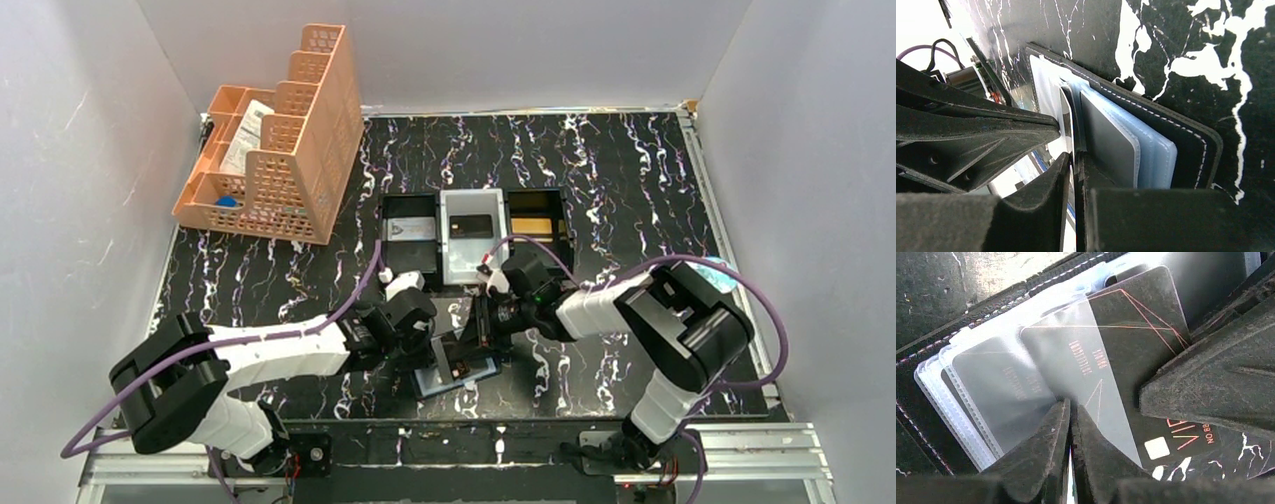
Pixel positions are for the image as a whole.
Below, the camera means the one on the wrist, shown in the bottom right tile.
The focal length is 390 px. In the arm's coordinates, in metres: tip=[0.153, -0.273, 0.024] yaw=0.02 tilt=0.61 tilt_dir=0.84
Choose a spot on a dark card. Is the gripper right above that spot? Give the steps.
Dark card: at (1146, 331)
Spot straight below the gripper: (1058, 399)
Gap right in the image ~ 0.027 m
Gap up in the image ~ 0.031 m
Image right, in the arm's axes = (cos(yaw), sin(yaw)) = (cos(0.02), sin(0.02)) = (1.000, 0.020)
Image up, in the arm's axes = (-sin(yaw), cos(yaw)) = (-0.020, 1.000)
Move = gap right * image right + gap up * image up = 0.027 * (1.000, 0.020) + 0.031 * (-0.020, 1.000) = (0.026, 0.032) m
Target = tip + move = (0.153, -0.273) + (0.026, 0.032) = (0.179, -0.241) m
Distance to move = sqrt(0.026**2 + 0.032**2) = 0.041 m
Lined up (within 0.02 m)? 0.041 >= 0.02, so no
